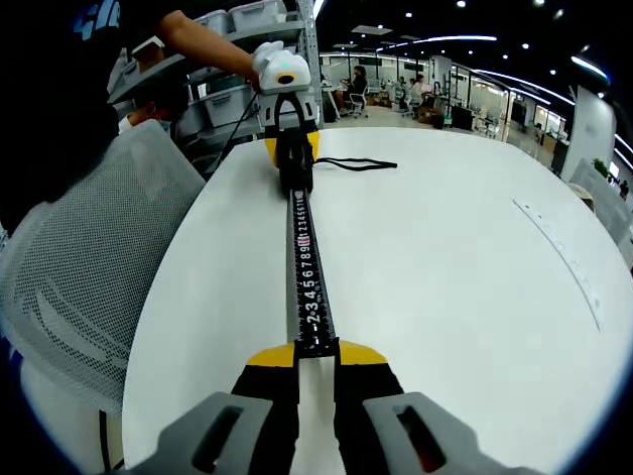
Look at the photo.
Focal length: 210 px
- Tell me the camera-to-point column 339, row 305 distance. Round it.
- 17 centimetres or so.
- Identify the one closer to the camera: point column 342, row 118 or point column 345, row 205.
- I'd say point column 345, row 205.
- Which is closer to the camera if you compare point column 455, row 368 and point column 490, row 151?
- Point column 455, row 368 is nearer the lens.
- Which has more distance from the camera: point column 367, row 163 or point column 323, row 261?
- Looks like point column 367, row 163.
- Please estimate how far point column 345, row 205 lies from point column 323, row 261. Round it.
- Somewhere around 10 centimetres.
